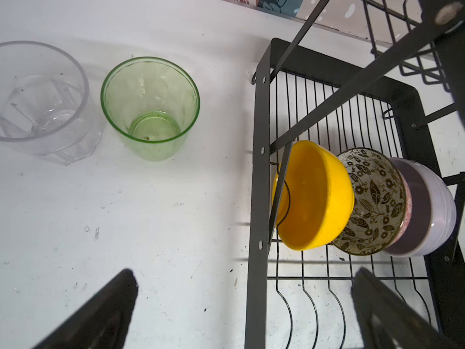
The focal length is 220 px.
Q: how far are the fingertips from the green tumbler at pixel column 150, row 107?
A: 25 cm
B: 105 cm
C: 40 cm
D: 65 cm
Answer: A
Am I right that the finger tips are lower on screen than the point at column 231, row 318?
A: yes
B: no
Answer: B
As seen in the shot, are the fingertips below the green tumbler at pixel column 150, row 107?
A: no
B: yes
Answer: B
